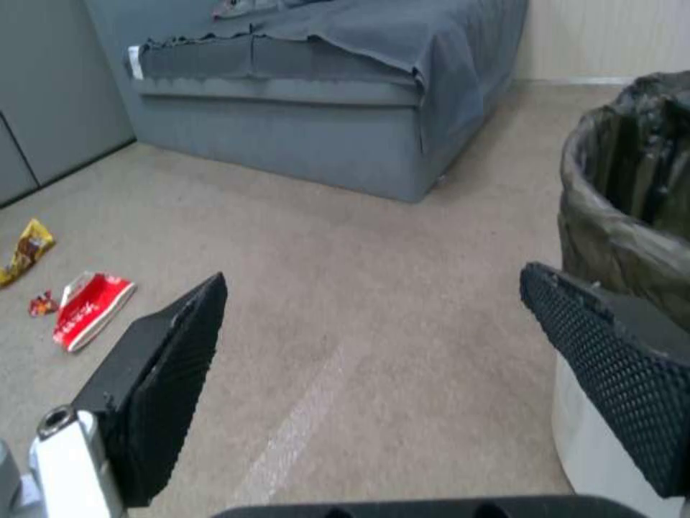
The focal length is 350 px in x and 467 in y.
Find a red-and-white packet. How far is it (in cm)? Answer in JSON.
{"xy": [89, 309], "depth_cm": 67.0}
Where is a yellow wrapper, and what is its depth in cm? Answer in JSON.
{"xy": [26, 249], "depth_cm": 91.7}
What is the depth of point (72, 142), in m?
1.363
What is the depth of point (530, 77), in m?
1.250
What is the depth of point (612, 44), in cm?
108.5
